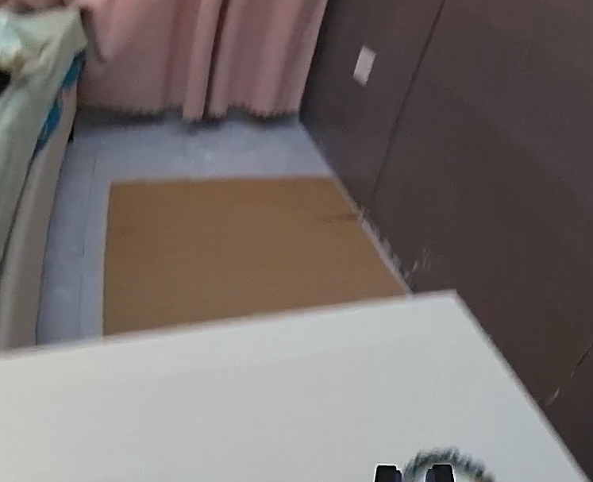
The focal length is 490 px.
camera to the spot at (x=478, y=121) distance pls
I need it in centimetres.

~88.6 cm.

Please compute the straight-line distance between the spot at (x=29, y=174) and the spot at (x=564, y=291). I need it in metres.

~0.957 m.

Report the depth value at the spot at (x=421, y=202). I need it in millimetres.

~1072 mm.

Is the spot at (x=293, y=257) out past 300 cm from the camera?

No.

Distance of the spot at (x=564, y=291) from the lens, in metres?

~0.679 m.

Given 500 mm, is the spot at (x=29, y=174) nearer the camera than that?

No.

